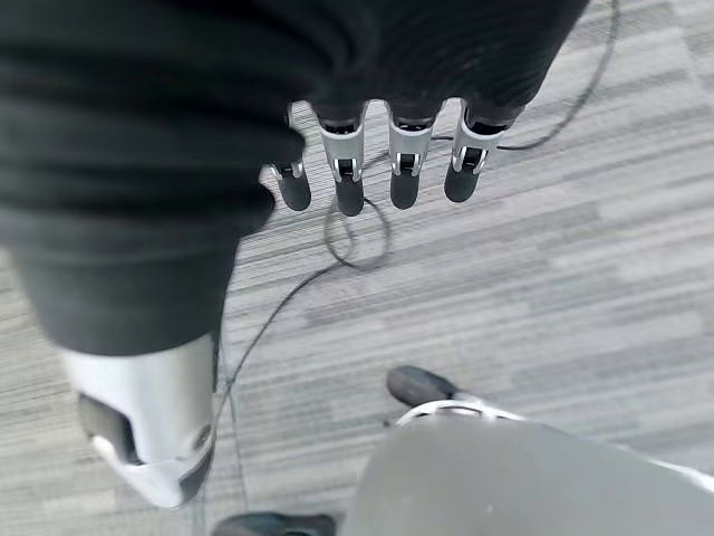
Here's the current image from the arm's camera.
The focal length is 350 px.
Question: How do point [189, 331] and point [378, 191] compare, which is closer to the camera?
Answer: It's point [189, 331].

Question: How do point [317, 498] and point [297, 25] compare, which is closer to the camera?
Answer: It's point [297, 25].

Question: How do point [103, 490] and point [247, 115] compare, which is closer to the camera?
Answer: It's point [247, 115].

Question: Is distance camera to point [623, 430] smaller than 30 inches?
Answer: yes

